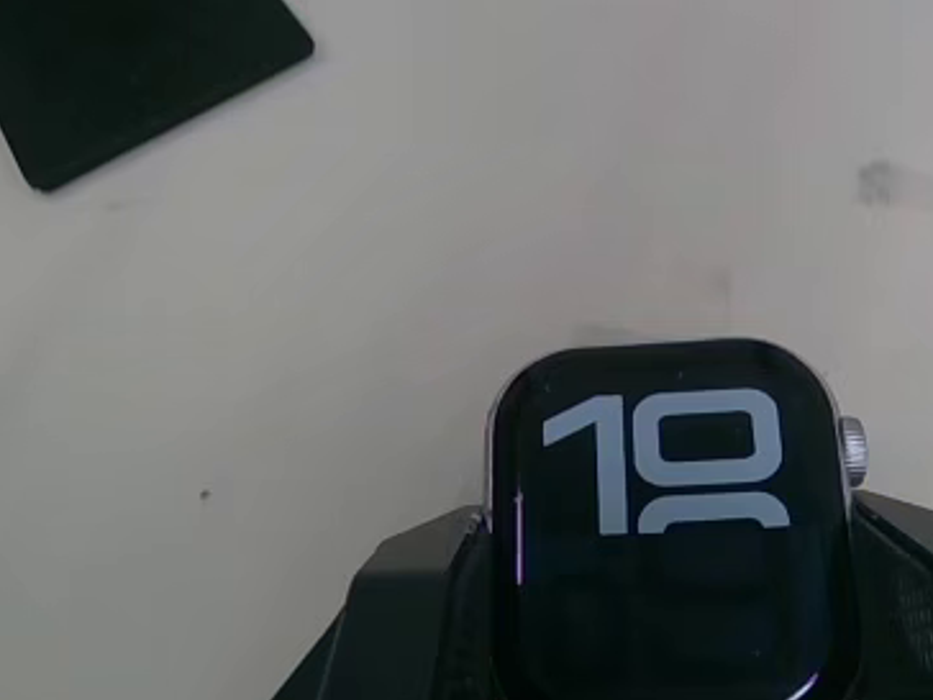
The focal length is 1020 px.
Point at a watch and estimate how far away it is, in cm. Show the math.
Position in the image: (672, 480)
Opposite edges: (493, 543), (849, 543)
Size in the image = 849 - 493 = 356 px
Actual size ≈ 3.2 cm
Distance = focal length × actual size / size in the image = 1020 × 3.2 / 356 = 9.2 cm
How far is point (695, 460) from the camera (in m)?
0.095
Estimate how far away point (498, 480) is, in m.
0.097
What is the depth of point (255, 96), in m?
0.189
